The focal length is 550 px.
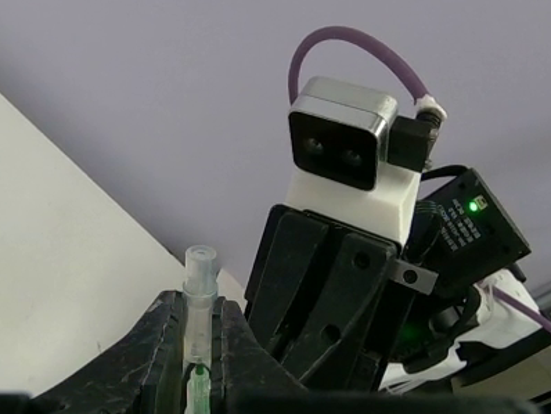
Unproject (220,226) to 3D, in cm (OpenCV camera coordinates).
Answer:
(-7.9, 2.8, 77.4)

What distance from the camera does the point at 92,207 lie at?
0.680m

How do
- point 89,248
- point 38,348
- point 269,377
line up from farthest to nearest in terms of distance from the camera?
point 89,248, point 38,348, point 269,377

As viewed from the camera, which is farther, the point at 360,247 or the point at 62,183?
the point at 62,183

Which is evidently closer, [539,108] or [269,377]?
[269,377]

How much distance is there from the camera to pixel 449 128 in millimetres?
667

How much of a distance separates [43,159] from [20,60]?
147 mm

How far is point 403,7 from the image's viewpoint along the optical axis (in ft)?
2.035

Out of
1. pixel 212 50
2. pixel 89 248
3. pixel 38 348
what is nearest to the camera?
pixel 38 348

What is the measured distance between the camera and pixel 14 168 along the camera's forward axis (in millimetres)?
615

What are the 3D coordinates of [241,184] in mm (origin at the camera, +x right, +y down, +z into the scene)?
(-47, -29, 743)

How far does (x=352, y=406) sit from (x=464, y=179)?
0.960ft

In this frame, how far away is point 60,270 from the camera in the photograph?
0.572 m

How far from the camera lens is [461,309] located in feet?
1.199

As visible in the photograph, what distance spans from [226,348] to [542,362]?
865mm

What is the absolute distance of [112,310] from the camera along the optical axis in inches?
23.43

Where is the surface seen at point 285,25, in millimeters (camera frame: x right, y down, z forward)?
(10, -208, 649)

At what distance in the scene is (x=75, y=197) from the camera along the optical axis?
0.668m

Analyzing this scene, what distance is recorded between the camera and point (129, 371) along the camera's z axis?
87mm

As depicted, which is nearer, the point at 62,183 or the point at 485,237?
the point at 485,237

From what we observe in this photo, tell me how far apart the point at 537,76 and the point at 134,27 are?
1.523 ft

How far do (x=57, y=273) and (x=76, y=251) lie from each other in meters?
0.048

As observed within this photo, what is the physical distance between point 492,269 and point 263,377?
0.237 m
